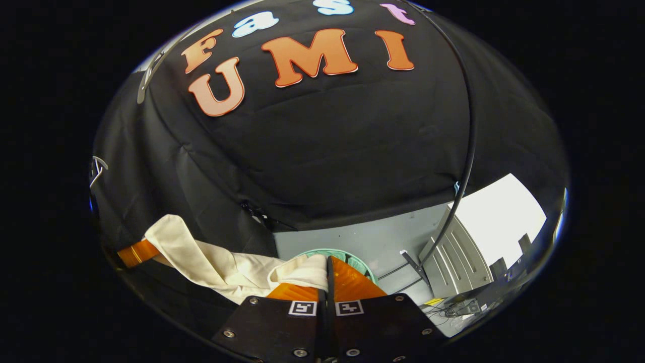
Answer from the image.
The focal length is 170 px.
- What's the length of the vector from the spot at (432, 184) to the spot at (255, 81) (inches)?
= 50.1
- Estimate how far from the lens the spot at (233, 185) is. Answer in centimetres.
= 83.3
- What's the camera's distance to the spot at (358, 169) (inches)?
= 33.4
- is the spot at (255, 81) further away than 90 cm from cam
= no
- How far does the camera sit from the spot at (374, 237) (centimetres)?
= 97.4
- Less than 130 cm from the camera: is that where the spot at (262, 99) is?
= yes
